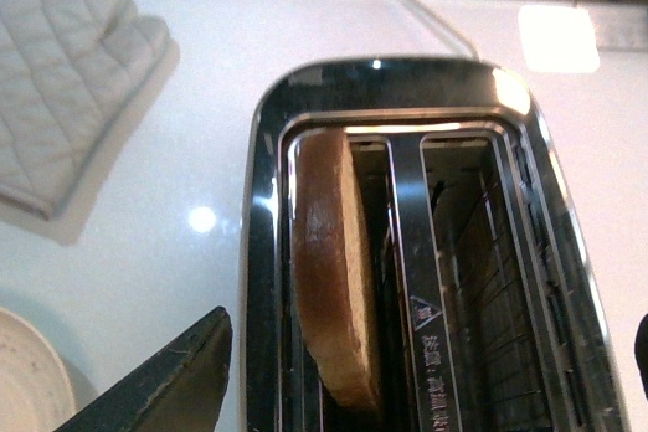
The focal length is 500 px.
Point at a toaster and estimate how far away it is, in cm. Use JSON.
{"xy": [523, 312], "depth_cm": 22.6}
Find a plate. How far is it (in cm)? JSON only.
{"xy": [35, 399], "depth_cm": 33.9}
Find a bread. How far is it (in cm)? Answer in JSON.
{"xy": [333, 273], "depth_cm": 16.3}
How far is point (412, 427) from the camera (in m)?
0.191
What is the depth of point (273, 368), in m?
0.190
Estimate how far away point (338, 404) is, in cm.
20.4
